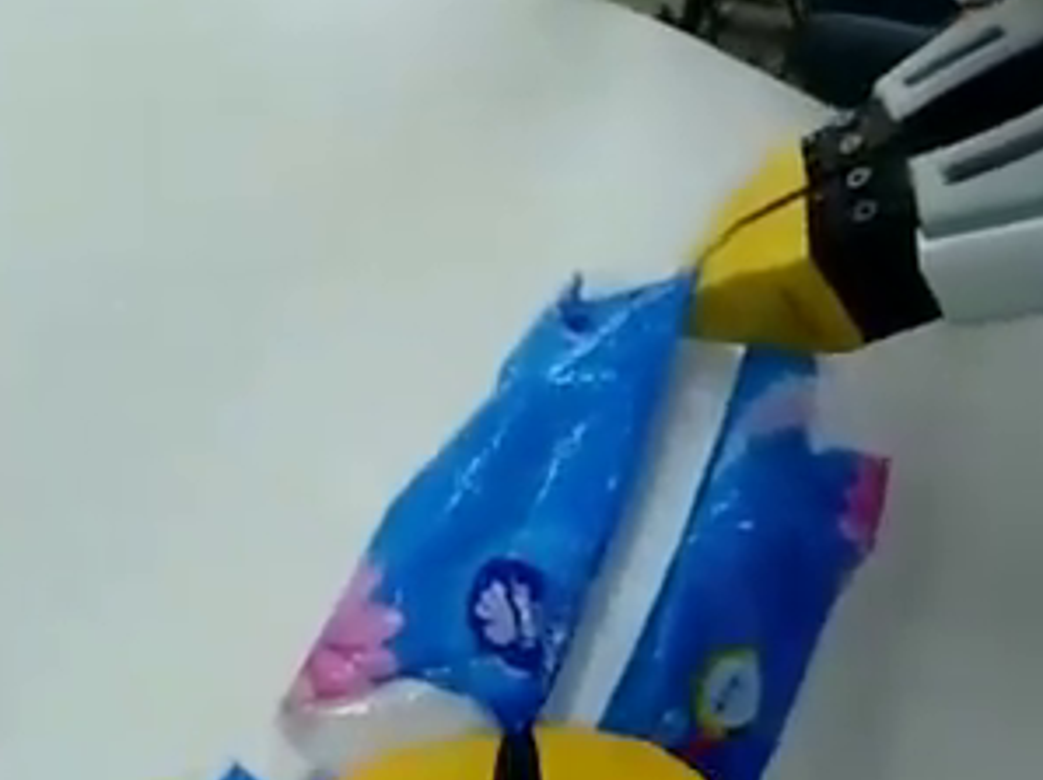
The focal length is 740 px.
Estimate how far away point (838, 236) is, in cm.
12.1
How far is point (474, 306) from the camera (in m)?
0.247
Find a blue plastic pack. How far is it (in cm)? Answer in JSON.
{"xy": [467, 596], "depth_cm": 12.3}
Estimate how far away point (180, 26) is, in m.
0.313
